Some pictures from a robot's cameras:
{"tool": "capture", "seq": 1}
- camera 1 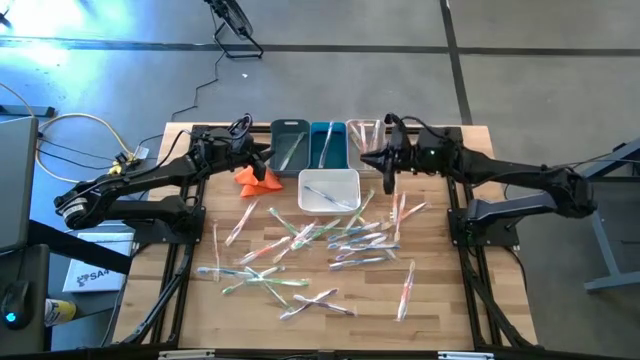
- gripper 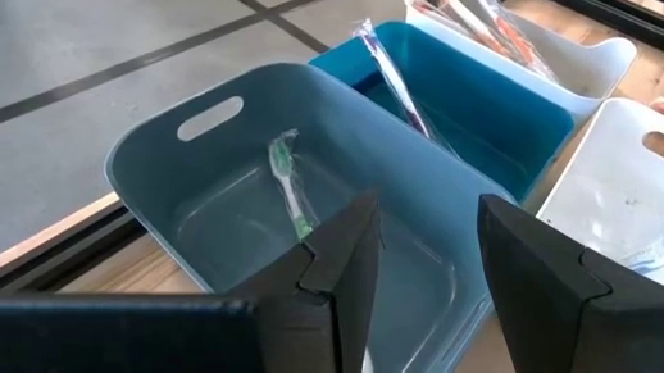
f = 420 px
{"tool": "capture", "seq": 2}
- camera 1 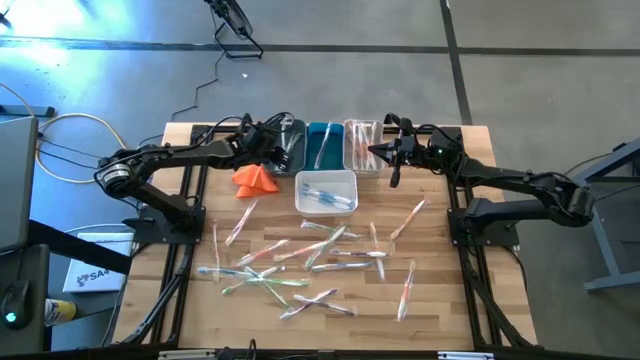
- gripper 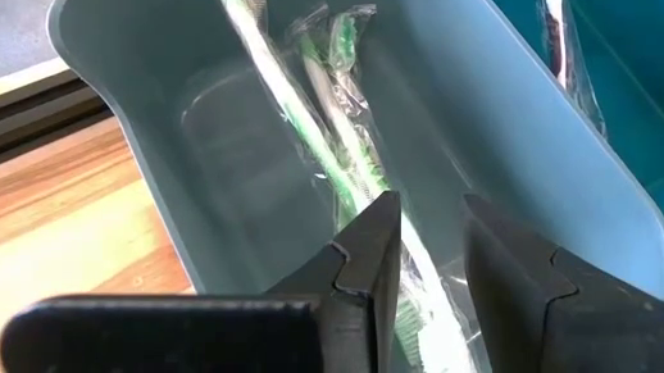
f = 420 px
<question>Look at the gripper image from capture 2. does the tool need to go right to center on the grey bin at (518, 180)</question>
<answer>yes</answer>
